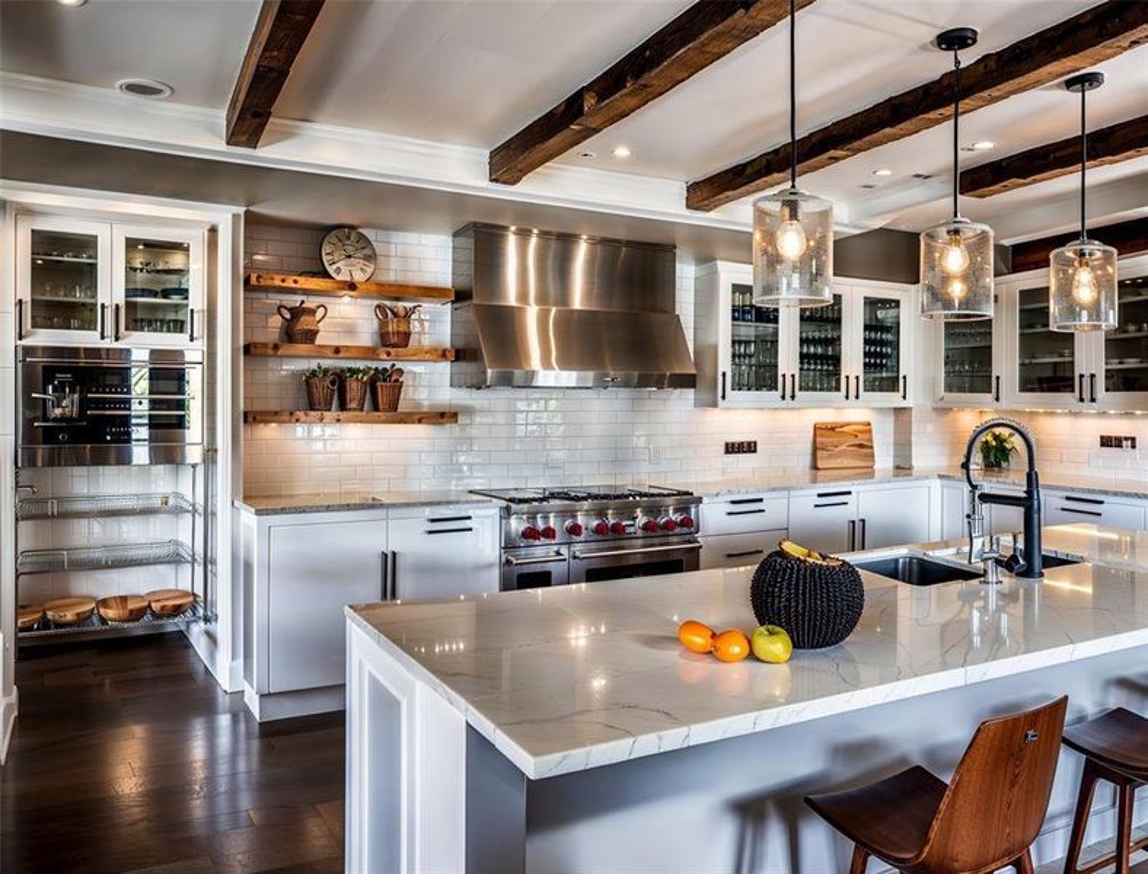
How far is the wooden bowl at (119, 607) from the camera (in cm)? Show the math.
Endpoints: (96, 608), (148, 607)
Real span ≈ 27.7 cm
Apparent span = √((148 − 96)² + (608 − 607)²) = 52 px
Focal length ≈ 900 px
Distance from the camera = focal length × real span ÷ apparent span = 900 × 27.7 ÷ 52 = 479.4 cm
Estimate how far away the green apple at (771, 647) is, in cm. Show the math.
Endpoints: (750, 644), (792, 644)
Real span ≈ 9.1 cm
Apparent span = 792 − 750 = 42 px
Distance from the camera = focal length × real span ÷ apparent span = 900 × 9.1 ÷ 42 = 195.0 cm
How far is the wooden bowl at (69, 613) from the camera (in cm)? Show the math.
Endpoints: (43, 611), (95, 611)
Real span ≈ 27.4 cm
Apparent span = 95 − 43 = 52 px
Distance from the camera = focal length × real span ÷ apparent span = 900 × 27.4 ÷ 52 = 474.2 cm
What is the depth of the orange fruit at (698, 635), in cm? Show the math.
Endpoints: (677, 637), (715, 637)
Real span ≈ 8.5 cm
Apparent span = 715 − 677 = 38 px
Distance from the camera = focal length × real span ÷ apparent span = 900 × 8.5 ÷ 38 = 201.3 cm
